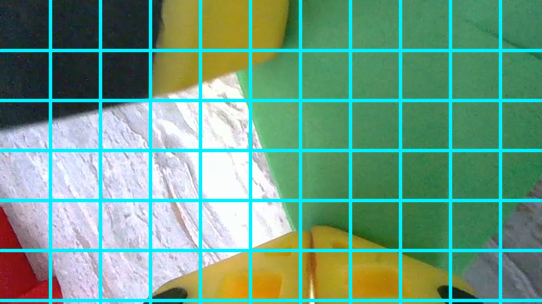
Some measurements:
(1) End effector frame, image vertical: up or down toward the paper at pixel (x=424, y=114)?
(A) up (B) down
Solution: A
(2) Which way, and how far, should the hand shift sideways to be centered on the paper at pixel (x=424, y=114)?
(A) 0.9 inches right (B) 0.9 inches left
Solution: A
